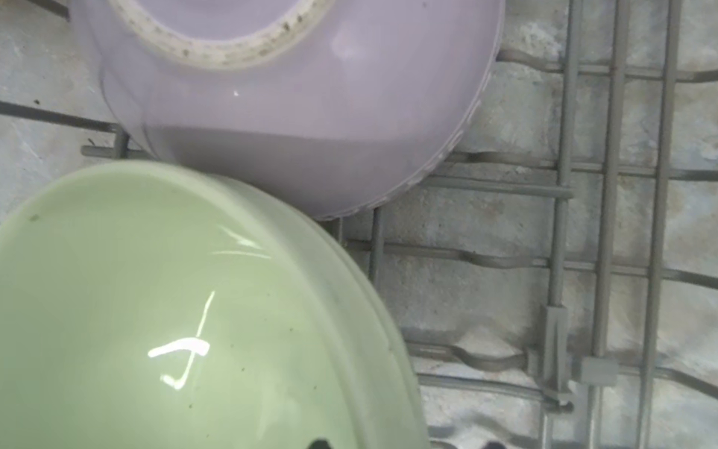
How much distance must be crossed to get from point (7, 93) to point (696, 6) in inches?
9.17

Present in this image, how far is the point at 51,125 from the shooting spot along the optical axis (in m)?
0.18

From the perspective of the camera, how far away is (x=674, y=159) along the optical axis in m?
0.15

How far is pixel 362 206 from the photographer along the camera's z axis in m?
0.12

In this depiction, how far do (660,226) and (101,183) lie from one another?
0.15m

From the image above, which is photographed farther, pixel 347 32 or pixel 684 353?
pixel 684 353

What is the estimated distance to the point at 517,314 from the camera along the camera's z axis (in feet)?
0.53

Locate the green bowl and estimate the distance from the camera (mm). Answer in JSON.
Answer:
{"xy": [131, 394], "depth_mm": 134}

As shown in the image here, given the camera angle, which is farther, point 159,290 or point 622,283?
point 622,283

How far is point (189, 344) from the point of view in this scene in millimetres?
131

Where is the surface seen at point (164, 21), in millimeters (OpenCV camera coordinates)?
(-35, -35, 94)

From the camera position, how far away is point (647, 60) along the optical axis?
0.484ft

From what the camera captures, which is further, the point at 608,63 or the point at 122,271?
the point at 608,63

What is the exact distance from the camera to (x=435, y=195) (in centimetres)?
16.2

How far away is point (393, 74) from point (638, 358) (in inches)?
4.74

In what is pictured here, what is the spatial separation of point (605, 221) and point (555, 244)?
1.7cm

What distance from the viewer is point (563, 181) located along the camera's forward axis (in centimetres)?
15.3

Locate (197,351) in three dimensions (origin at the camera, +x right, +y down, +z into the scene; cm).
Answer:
(-3.9, 2.9, 13.1)
